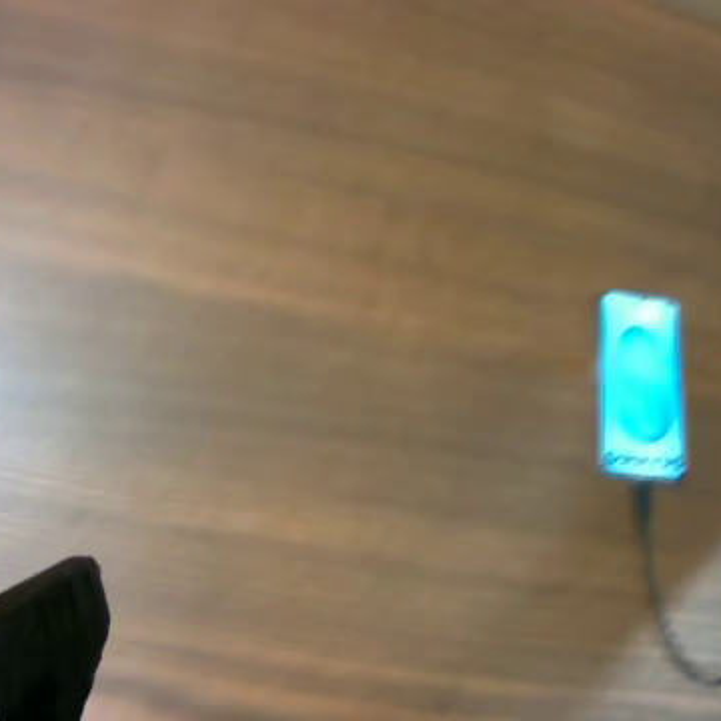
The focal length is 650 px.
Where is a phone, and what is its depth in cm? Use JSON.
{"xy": [639, 319], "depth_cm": 52.1}
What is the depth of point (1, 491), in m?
0.373
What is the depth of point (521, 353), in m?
0.489
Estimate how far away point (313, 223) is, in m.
0.471
